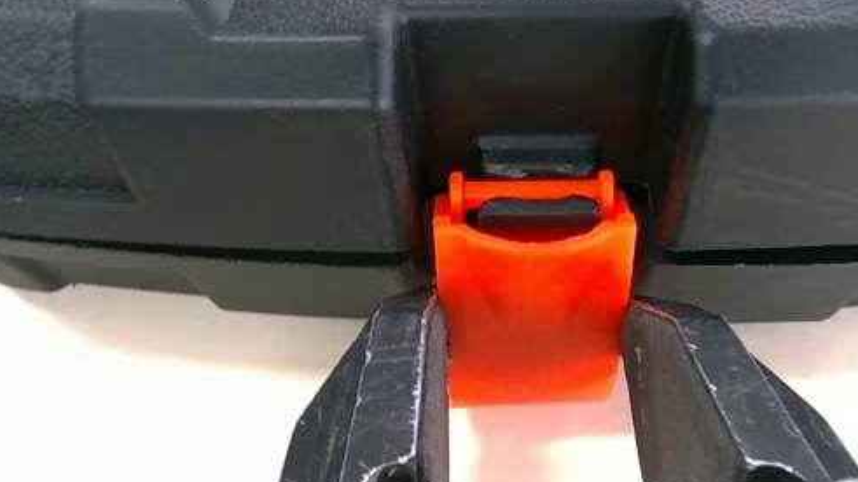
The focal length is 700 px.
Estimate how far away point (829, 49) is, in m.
0.073
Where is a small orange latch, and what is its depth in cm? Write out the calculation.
Pixel: (528, 299)
Opposite edges: (438, 290), (632, 287)
Size in the image = sqrt((632 - 438)^2 + (290 - 287)^2) = 194 px
Real size: about 2.6 cm
Distance = focal length * real size / size in the image = 700 * 2.6 / 194 = 9.4 cm
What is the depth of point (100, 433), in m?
0.120
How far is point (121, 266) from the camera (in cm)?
11.1
